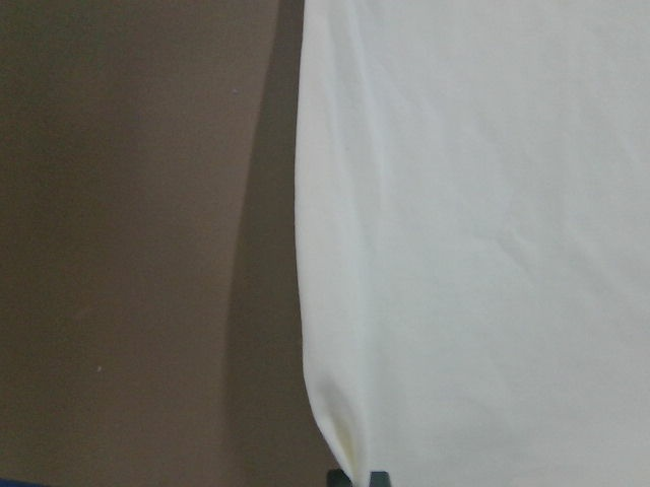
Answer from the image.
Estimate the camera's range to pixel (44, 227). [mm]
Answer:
196 millimeters
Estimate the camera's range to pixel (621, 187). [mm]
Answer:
205 millimeters
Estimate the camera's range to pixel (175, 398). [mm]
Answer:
197 millimeters
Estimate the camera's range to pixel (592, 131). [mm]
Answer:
207 millimeters
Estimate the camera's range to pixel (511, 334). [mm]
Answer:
203 millimeters
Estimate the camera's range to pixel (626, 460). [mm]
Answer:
202 millimeters
